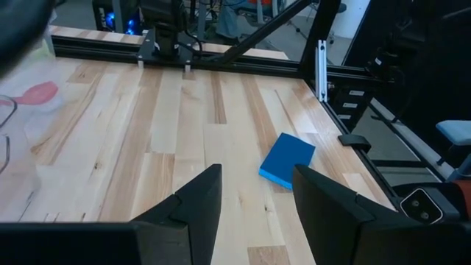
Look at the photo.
Quick one: depth of the dark-blue sponge at (286, 159), in cm?
Roughly 36.8cm

side-to-side offset of the dark-blue sponge at (286, 159) from fingertips
Measure in cm.
6.5cm to the right

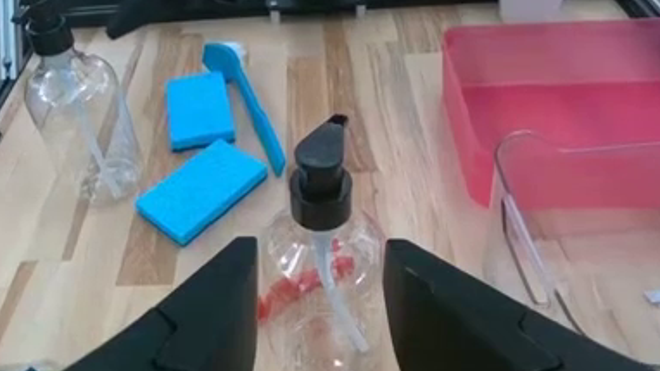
Quick one: depth of the blue brush at (254, 116), in cm?
Roughly 52.6cm

side-to-side offset of the blue brush at (254, 116) from fingertips
Measure in cm.
2.6cm to the left

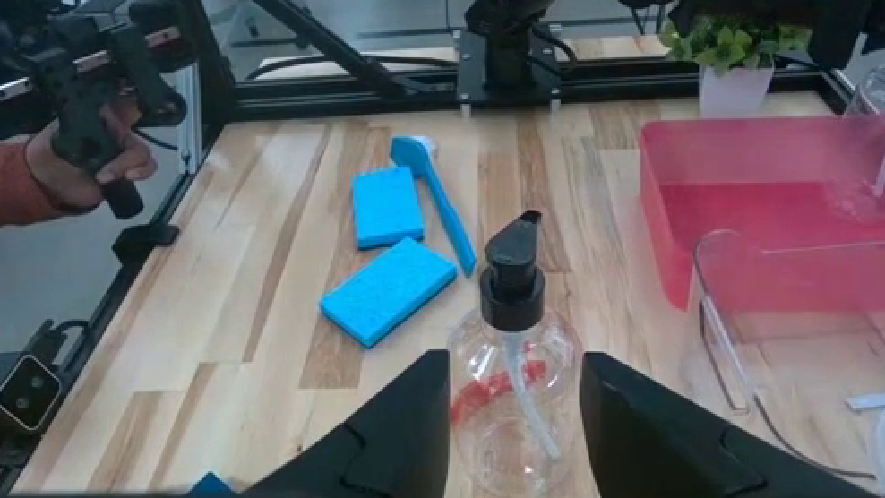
Quick one: depth of the controller at (86, 120), in cm?
Roughly 38.4cm

side-to-side offset of the controller at (86, 120) from fingertips
Measure in cm.
26.1cm to the left

